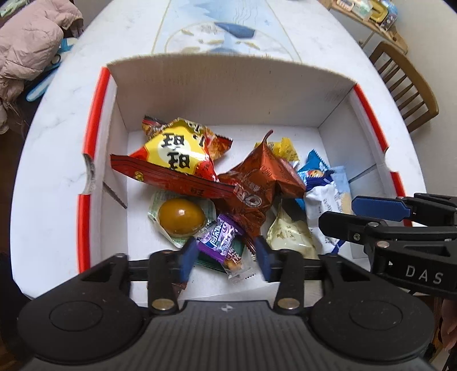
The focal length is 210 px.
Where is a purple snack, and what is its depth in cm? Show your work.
Pixel: (214, 242)
Edge pixels: (206, 254), (230, 219)
Span in the image = √((230 − 206)² + (254 − 219)²) = 42 px
True span ≈ 3.9 cm
Depth = focal length × true span / span in the image = 210 × 3.9 / 42 = 19.5 cm
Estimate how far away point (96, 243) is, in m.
0.116
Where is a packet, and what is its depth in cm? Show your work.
Pixel: (264, 174)
Edge pixels: (231, 218), (291, 166)
Span in the image = √((291 − 231)² + (218 − 166)²) = 79 px
True span ≈ 7.2 cm
Depth = focal length × true span / span in the image = 210 × 7.2 / 79 = 19.1 cm
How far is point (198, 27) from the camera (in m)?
0.351
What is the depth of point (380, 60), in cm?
73.9
